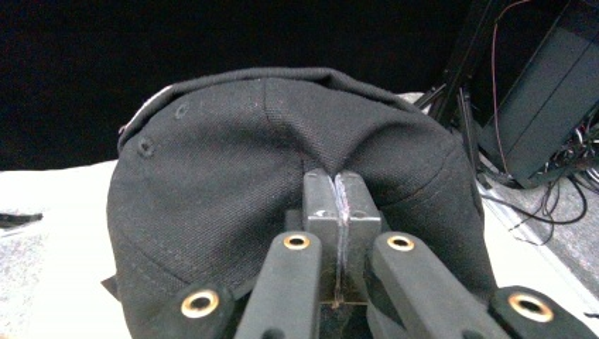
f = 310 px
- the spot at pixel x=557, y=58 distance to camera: 101.3 centimetres
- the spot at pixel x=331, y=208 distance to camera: 8.6 centimetres
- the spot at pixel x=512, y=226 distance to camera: 121.4 centimetres
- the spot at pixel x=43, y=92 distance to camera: 91.3 centimetres
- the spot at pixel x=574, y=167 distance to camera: 127.5 centimetres
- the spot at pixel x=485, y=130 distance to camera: 133.5 centimetres
